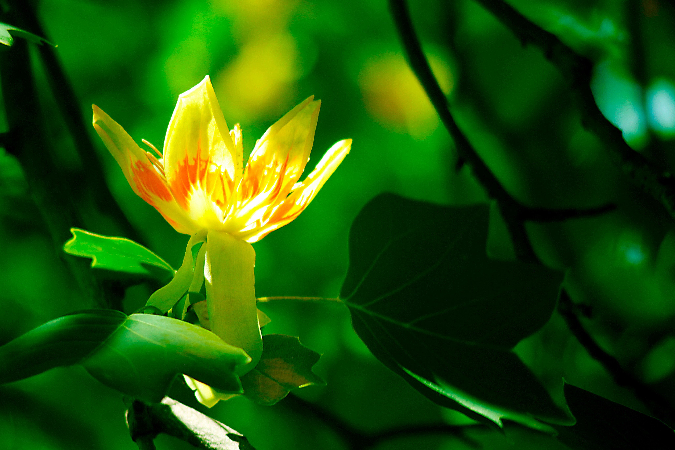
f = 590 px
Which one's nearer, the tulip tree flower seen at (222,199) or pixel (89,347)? pixel (89,347)
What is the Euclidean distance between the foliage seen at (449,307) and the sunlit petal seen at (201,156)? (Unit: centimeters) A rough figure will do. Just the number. 9
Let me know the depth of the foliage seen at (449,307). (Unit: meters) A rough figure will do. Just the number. 0.20
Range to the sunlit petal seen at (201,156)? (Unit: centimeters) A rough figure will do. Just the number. 18
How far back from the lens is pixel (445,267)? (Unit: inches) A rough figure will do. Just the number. 8
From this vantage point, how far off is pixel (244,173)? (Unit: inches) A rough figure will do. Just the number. 7
